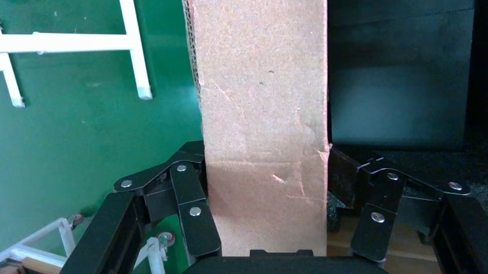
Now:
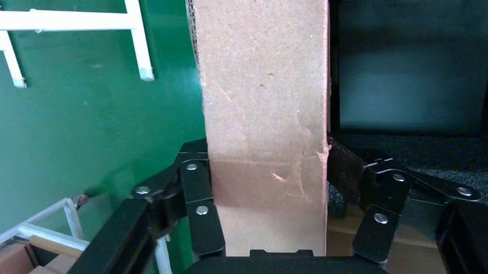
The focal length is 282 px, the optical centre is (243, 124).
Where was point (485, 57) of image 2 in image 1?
[463, 76]
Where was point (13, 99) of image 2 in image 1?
[12, 119]
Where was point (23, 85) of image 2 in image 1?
[21, 104]
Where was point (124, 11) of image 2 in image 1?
[124, 32]
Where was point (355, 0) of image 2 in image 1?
[342, 26]
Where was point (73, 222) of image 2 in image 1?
[68, 243]
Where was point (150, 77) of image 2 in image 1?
[148, 96]
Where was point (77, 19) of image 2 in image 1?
[77, 41]
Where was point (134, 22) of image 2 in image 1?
[133, 43]
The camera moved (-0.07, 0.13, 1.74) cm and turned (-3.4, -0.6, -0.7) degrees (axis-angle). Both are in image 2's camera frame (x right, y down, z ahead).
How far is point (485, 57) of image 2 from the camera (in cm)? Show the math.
Match in image 1: (463, 76)
Lens distortion: small
Corrected for the turn = (463, 76) rotated by (3.4, 0.6, 0.7) degrees = (471, 61)
Disparity in x = 471 - 485 = -14 px
Pixels from centre = 471 - 243 = 228 px
Depth = (focal length * move right - pixels from centre * move ahead) / disparity = (282 * (-0.07) - 228 * 1.74) / (-14) = (-19.74 - 396.72) / (-14) = -416.46 / (-14) = 29.7 cm
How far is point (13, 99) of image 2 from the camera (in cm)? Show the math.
Match in image 1: (12, 119)
Lens distortion: small
Corrected for the turn = (12, 119) rotated by (3.4, 0.6, 0.7) degrees = (16, 100)
Disparity in x = 16 - 13 = 3 px, too small to triangulate
Depth ≈ 191.7 cm
